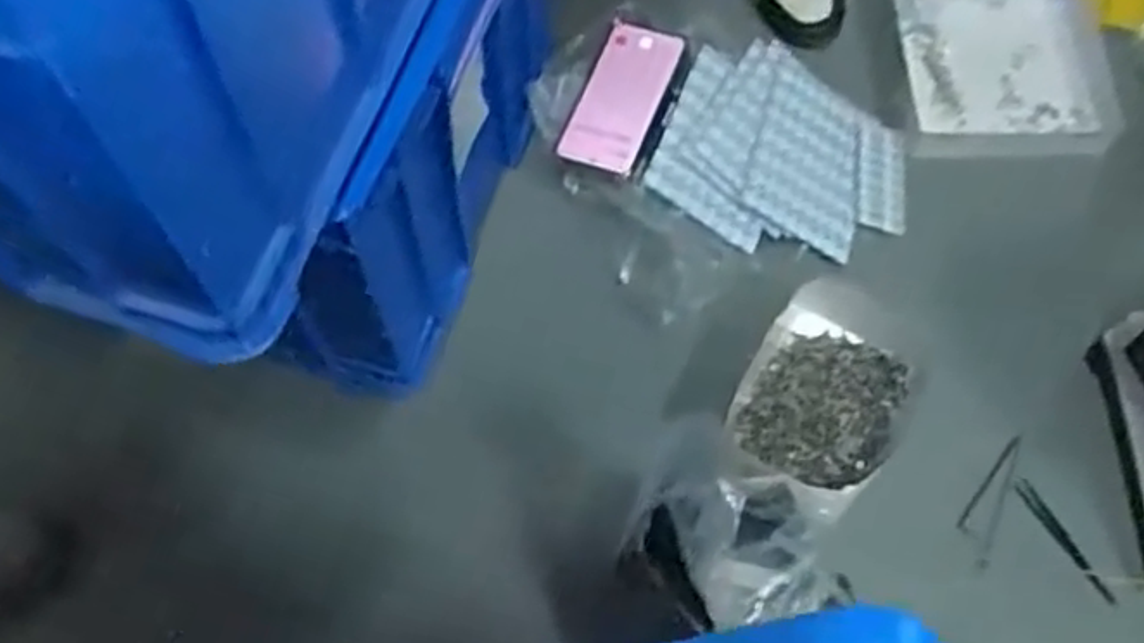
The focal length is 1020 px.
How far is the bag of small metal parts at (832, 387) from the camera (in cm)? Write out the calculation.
Edges: (872, 298), (751, 477)
Real size ≈ 18.6 cm
Apparent size = √((872 − 751)² + (477 − 298)²) = 216 px
Distance = focal length × real size / apparent size = 1020 × 18.6 / 216 = 87.8 cm
